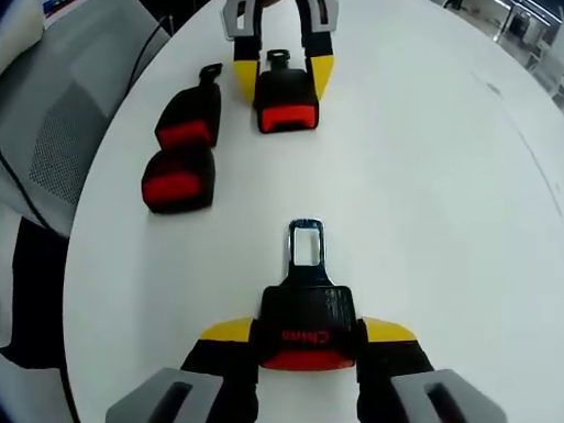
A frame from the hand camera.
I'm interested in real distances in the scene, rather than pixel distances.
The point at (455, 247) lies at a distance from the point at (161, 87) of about 37.7 cm.
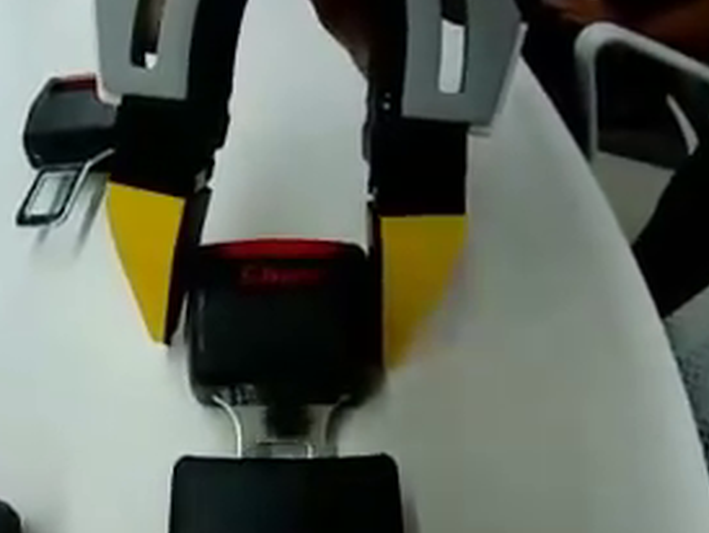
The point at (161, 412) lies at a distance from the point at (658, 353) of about 17.5 cm.
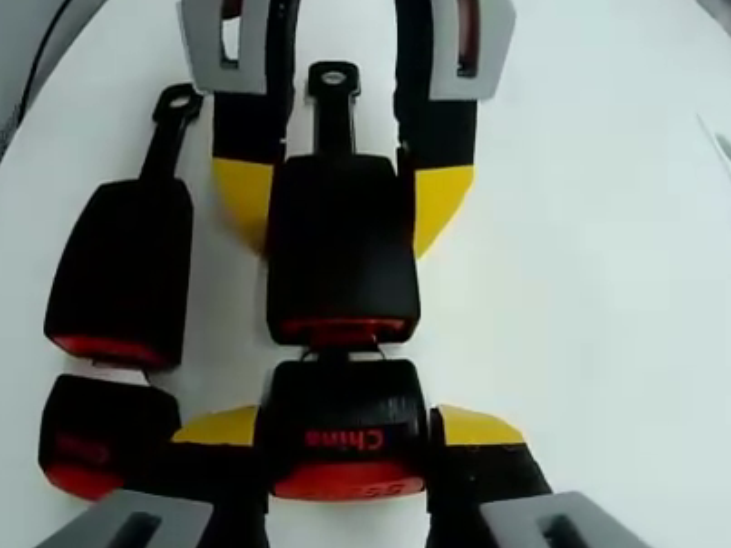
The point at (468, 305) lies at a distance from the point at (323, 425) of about 8.0 cm.
